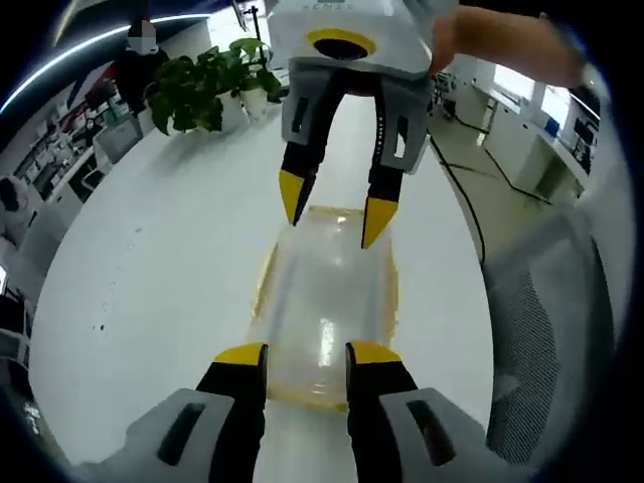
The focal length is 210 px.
**What's the distance to the white table located at [151, 283] from the camera position?**
About 25.9 cm from the camera.

**Let me check the distance from the point at [137, 210] to the white table located at [151, 283].**
Just about 25.0 cm.

**Can you tell how far the point at [184, 184] is from the camera?**
The point at [184, 184] sits about 39.6 cm away.

